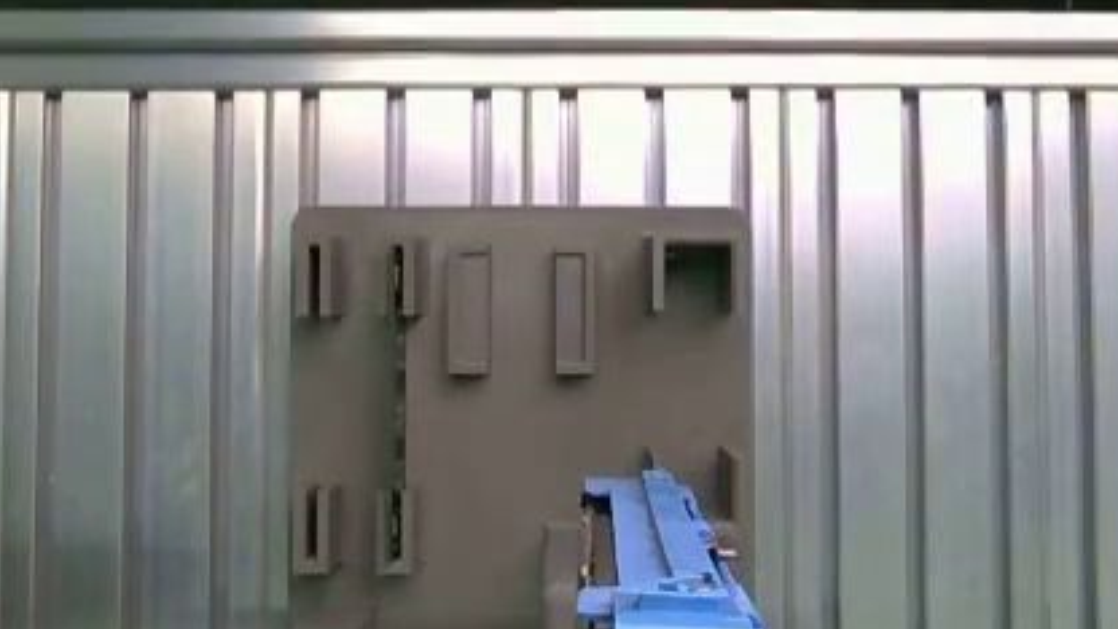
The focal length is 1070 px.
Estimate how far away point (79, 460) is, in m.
0.480
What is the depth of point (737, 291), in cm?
46.7
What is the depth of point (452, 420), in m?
0.472
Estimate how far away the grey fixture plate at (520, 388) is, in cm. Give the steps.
Real size ≈ 20.1 cm
Edges: (290, 455), (744, 460)
Size in pixels = √((744 - 290)² + (460 - 455)²) = 454 px
Depth = focal length × real size / size in pixels = 1070 × 20.1 / 454 = 47.4 cm
